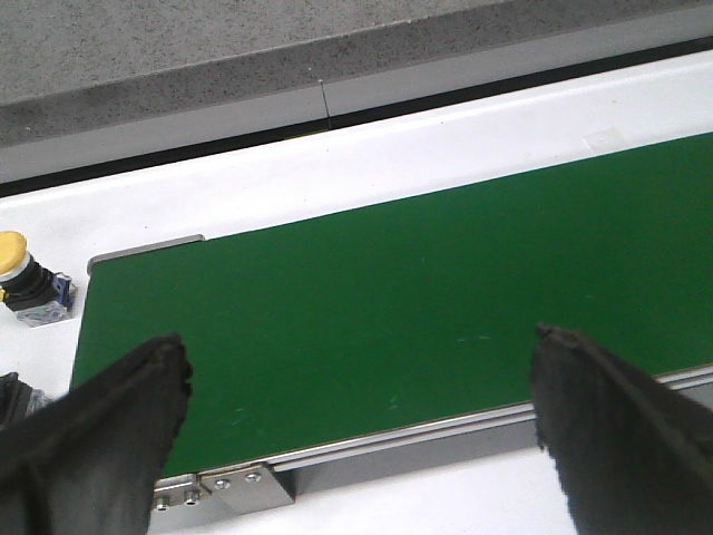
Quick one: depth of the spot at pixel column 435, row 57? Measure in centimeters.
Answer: approximately 47.5 centimeters
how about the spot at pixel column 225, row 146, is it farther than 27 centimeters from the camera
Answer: yes
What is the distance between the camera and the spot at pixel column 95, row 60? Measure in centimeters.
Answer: approximately 46.5 centimeters
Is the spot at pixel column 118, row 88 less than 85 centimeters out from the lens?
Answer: yes
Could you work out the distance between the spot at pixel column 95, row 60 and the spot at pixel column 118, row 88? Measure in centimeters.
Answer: approximately 4.3 centimeters
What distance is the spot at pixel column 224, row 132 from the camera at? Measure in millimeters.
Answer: approximately 513 millimeters
